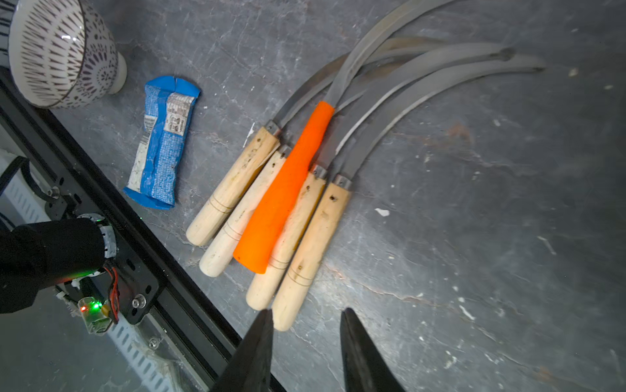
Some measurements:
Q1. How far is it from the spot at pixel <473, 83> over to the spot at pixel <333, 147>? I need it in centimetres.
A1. 11.6 cm

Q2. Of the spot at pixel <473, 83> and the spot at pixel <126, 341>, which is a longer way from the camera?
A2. The spot at pixel <126, 341>

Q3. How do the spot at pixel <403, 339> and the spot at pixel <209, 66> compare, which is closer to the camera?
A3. The spot at pixel <403, 339>

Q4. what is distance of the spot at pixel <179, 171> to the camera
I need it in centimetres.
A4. 24.6 cm

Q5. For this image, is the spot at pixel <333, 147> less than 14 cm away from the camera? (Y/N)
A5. N

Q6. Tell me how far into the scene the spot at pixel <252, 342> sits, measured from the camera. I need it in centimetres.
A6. 7.3 cm

